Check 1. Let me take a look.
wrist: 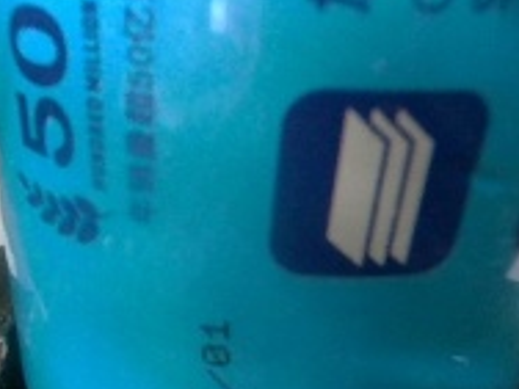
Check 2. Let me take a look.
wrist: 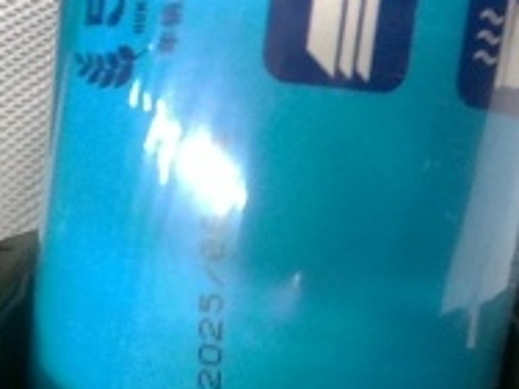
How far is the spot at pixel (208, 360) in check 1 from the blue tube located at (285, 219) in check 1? about 0.6 inches
